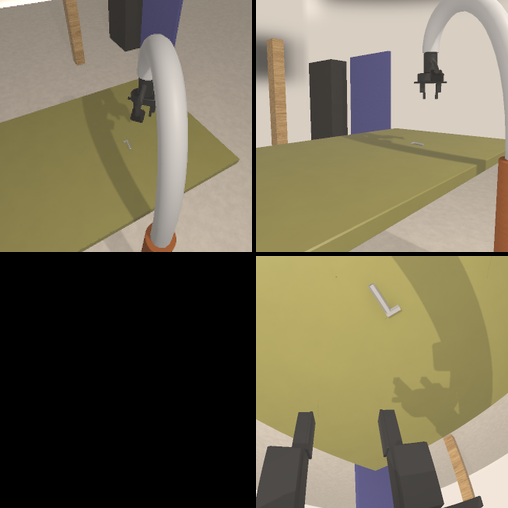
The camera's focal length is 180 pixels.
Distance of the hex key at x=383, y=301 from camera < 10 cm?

No.

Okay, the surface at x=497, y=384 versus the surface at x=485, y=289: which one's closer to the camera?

surface at x=485, y=289

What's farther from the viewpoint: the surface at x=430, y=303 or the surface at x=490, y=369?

surface at x=490, y=369

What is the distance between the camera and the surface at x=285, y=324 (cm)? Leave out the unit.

21

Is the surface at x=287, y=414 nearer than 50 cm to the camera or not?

Yes.

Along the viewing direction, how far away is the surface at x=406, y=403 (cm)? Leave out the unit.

35

